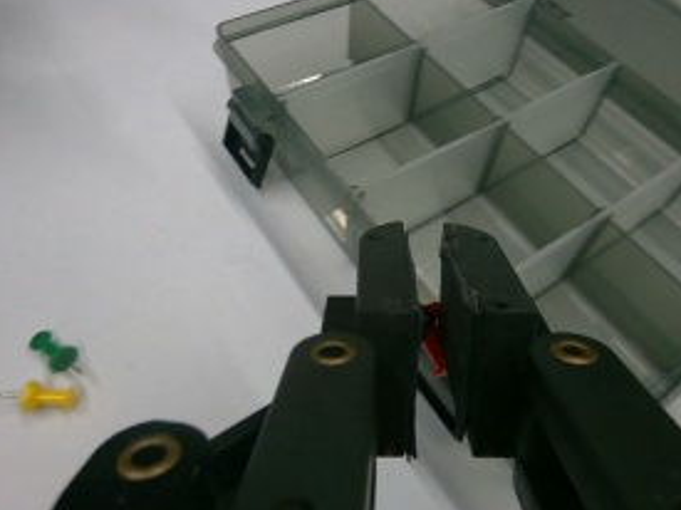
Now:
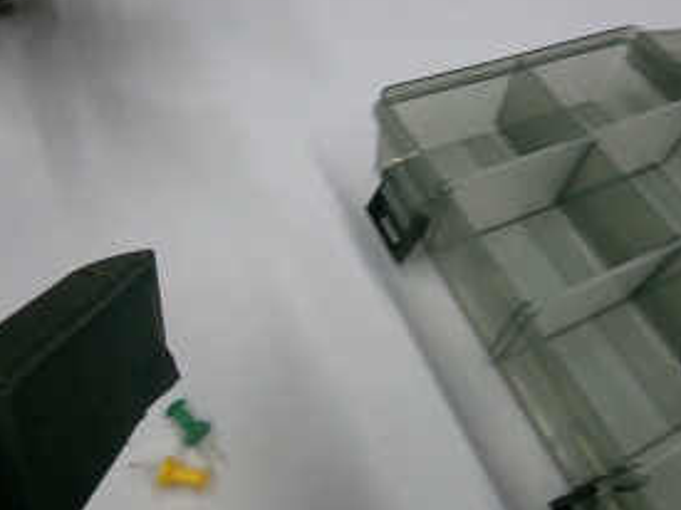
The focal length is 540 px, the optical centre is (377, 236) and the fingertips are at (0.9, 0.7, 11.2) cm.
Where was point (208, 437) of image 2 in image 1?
[76, 362]
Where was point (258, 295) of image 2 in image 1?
[123, 233]
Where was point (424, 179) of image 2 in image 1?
[261, 100]
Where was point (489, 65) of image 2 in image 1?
out of view
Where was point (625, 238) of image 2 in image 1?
[462, 131]
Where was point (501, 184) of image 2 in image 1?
[340, 97]
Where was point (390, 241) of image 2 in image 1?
[247, 168]
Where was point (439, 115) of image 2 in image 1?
[287, 51]
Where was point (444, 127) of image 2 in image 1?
[297, 64]
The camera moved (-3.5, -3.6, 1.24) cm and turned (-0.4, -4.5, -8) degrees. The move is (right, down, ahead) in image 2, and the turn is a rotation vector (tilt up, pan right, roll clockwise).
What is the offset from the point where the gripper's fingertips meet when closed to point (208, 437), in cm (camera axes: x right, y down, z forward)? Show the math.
In image 1: (76, 362)
Lens distortion: small
With the camera's turn undone = (76, 362) rotated by (0.4, 4.5, 8) degrees = (116, 315)
Parallax in y = 315 - 437 = -122 px
Pixels from centre = 315 - 236 = 79 px
Depth = (focal length * move down - pixels from centre * move ahead) / parallax = (540 * (-3.6) - 79 * 1.24) / (-122) = (-1944 - 97.96) / (-122) = -2041.96 / (-122) = 16.7 cm
Right of the camera = (x - centre x) * depth / focal length = (208 - 377) * 16.7 / 540 = -5.2 cm
Down from the camera = (y - centre y) * depth / focal length = (437 - 236) * 16.7 / 540 = 6.2 cm
Offset = (right, down, depth) - fingertips = (-5.2, 6.2, 16.7) - (0.9, 0.7, 11.2) = (-6.1, 5.5, 5.5) cm
If I closed now, would that point be between the fingertips? no
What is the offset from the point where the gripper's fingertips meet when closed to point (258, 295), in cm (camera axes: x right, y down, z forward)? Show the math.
In image 1: (123, 233)
Lens distortion: small
With the camera's turn undone = (123, 233) rotated by (0.4, 4.5, 8) degrees = (176, 198)
Parallax in y = 198 - 295 = -97 px
Pixels from centre = 198 - 236 = -38 px
Depth = (focal length * move down - pixels from centre * move ahead) / parallax = (540 * (-3.6) - (-38) * 1.24) / (-97) = (-1944 - (-47.12)) / (-97) = -1896.88 / (-97) = 19.6 cm
Right of the camera = (x - centre x) * depth / focal length = (258 - 377) * 19.6 / 540 = -4.3 cm
Down from the camera = (y - centre y) * depth / focal length = (295 - 236) * 19.6 / 540 = 2.1 cm
Offset = (right, down, depth) - fingertips = (-4.3, 2.1, 19.6) - (0.9, 0.7, 11.2) = (-5.2, 1.4, 8.4) cm
If I closed now, would that point be between the fingertips? no
